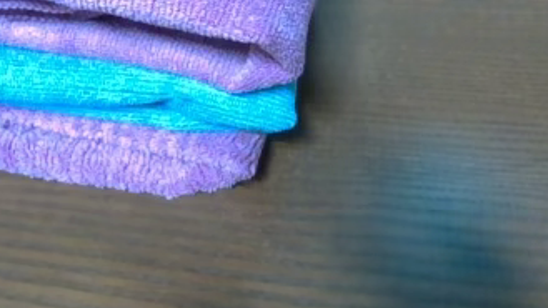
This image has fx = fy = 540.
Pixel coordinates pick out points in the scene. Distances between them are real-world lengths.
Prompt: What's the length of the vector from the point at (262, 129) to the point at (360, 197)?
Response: Approx. 49 millimeters.

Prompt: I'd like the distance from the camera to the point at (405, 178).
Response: Approx. 219 millimeters.

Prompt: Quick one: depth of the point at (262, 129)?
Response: Approx. 205 millimeters.

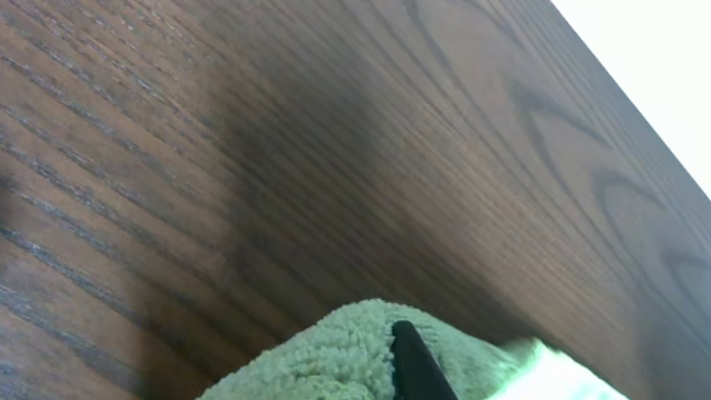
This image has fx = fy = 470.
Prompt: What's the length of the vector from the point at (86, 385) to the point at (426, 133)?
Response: Approx. 177 millimeters.

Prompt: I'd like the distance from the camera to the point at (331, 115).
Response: Approx. 209 millimeters.

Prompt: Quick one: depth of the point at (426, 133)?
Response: Approx. 240 millimeters.

